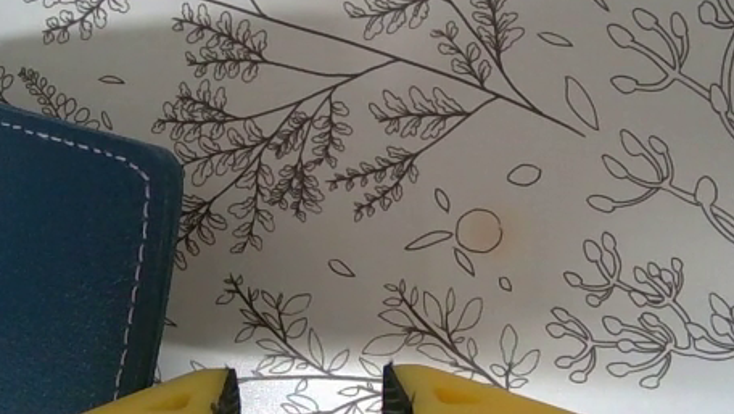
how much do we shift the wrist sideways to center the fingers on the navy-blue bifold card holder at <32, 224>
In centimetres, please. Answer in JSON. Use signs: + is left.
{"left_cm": 4.7}
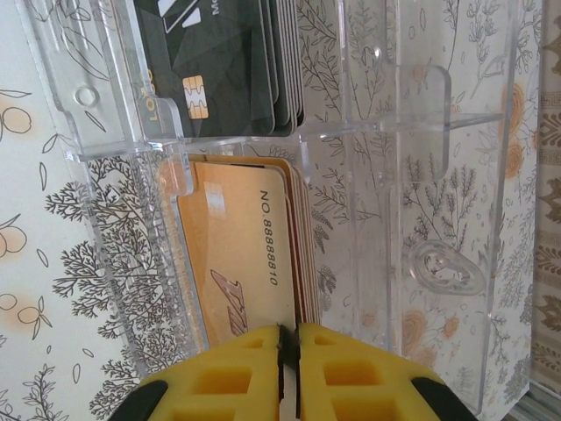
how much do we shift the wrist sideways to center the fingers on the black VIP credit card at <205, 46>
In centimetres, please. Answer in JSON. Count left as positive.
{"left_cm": 2.0}
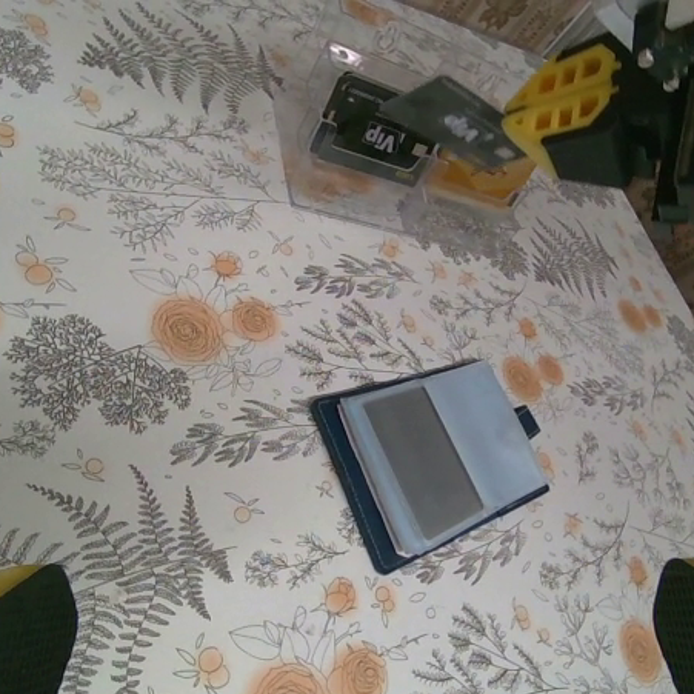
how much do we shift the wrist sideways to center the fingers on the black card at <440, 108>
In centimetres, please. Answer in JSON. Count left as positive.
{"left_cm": -4.4}
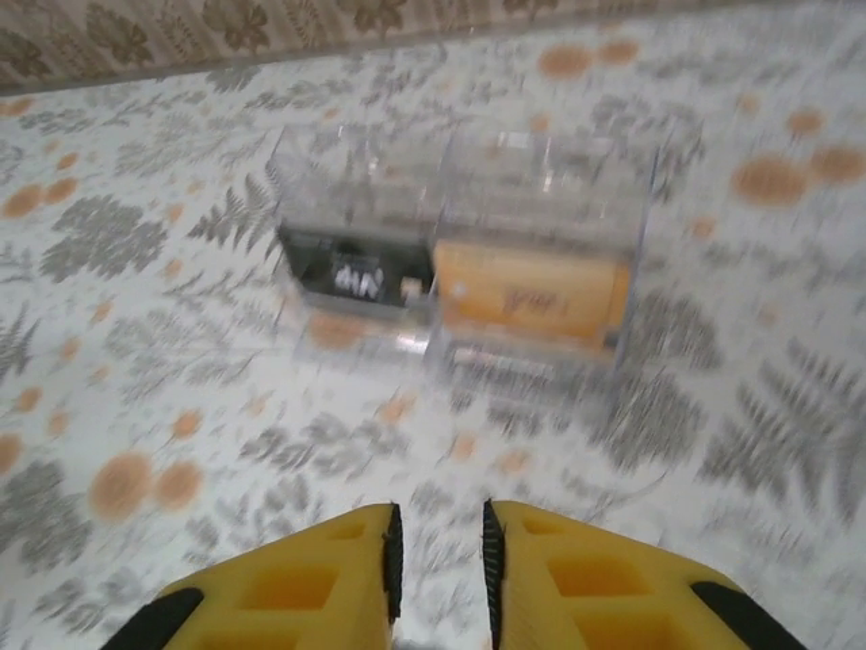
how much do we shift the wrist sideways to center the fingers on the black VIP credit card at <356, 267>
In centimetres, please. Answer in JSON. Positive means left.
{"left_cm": 4.4}
